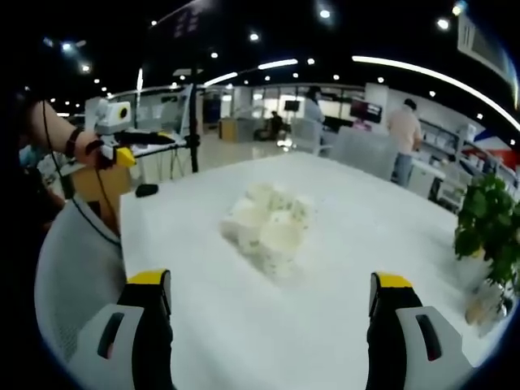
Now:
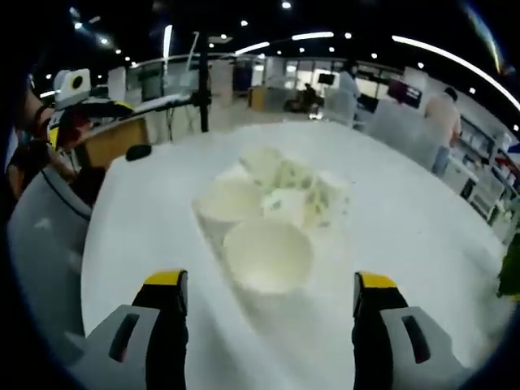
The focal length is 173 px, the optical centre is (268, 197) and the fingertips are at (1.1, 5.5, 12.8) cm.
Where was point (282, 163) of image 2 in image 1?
[272, 194]
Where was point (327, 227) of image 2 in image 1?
[306, 229]
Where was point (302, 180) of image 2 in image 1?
[287, 204]
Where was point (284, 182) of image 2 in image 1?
[275, 206]
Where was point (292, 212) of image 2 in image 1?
[285, 221]
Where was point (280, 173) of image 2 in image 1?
[272, 200]
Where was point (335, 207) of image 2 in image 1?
[310, 216]
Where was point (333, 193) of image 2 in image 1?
[308, 208]
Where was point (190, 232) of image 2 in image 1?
[222, 245]
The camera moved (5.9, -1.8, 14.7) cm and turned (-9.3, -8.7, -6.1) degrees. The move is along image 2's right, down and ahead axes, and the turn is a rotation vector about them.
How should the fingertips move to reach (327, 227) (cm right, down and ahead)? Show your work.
In image 1: (306, 229)
Lens distortion: small
Corrected for the turn = (306, 229) rotated by (9.3, 8.7, 6.1) degrees = (331, 207)
Parallax in y = 207 - 227 = -20 px
Pixels from centre = 207 - 197 = 10 px
Depth = (focal length × move down - pixels from centre × move ahead) / parallax = (173 × (-1.8) - 10 × 14.7) / (-20) = (-311.4 - 147) / (-20) = -458.4 / (-20) = 22.9 cm
Right of the camera ≈ 8.2 cm
Down from the camera ≈ 4.1 cm
From the fingertips = (right, down, depth) - fingertips = (8.2, 4.1, 22.9) - (1.1, 5.5, 12.8) = (7.1, -1.4, 10.1) cm
Between the fingers? no
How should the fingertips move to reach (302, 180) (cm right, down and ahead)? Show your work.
In image 1: (287, 204)
Lens distortion: small
Corrected for the turn = (287, 204) rotated by (9.3, 8.7, 6.1) degrees = (315, 179)
Parallax in x = 315 - 302 = 13 px
Pixels from centre = 315 - 268 = 47 px
Depth = (focal length × move right - pixels from centre × move ahead) / parallax = (173 × 5.9 - 47 × 14.7) / 13 = (1020.7 - 690.9) / 13 = 329.8 / 13 = 25.4 cm
Right of the camera = (x - centre x) × depth / focal length = (302 - 268) × 25.4 / 173 = 5.0 cm
Down from the camera = (y - centre y) × depth / focal length = (180 - 197) × 25.4 / 173 = -2.5 cm
From the fingertips = (right, down, depth) - fingertips = (5.0, -2.5, 25.4) - (1.1, 5.5, 12.8) = (3.9, -8.0, 12.6) cm
Between the fingers? no
